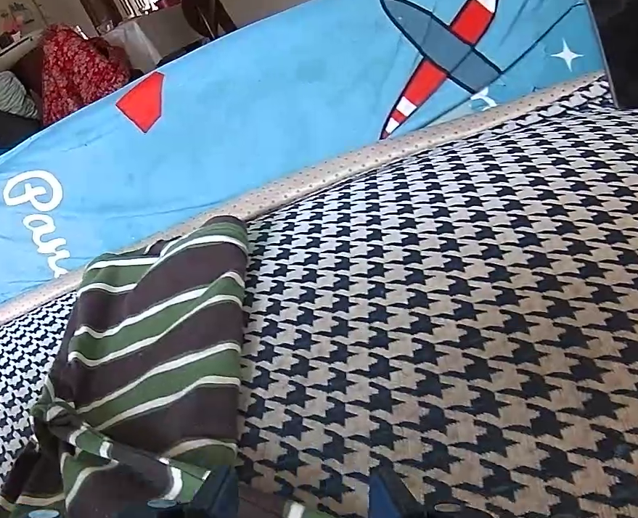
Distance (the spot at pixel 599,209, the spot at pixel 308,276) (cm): 20
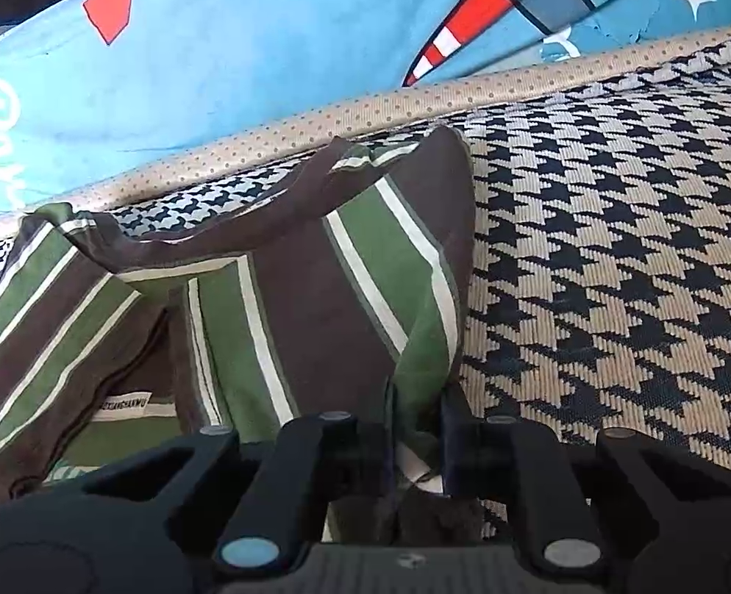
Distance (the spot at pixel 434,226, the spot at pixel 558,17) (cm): 19
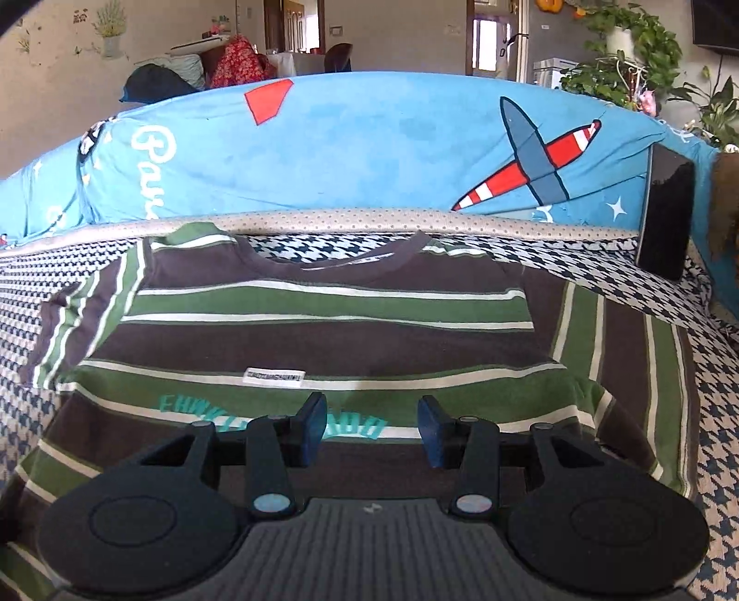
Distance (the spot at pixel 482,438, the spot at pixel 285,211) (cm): 34
